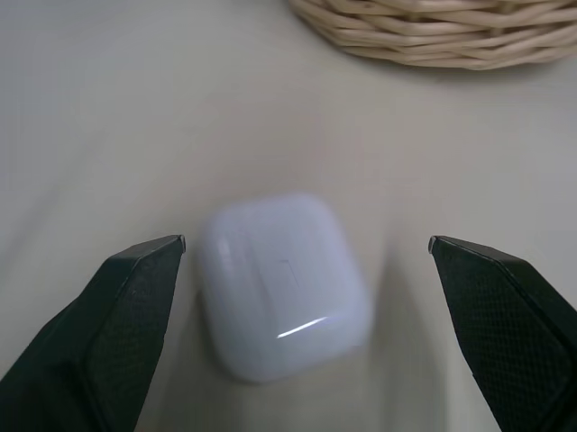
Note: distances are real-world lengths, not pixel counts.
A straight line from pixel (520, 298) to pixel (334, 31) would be 18.0 cm long.
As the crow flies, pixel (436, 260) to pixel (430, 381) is 4.1 cm.
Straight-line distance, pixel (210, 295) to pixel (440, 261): 6.8 cm.
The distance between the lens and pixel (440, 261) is 9.7 cm.
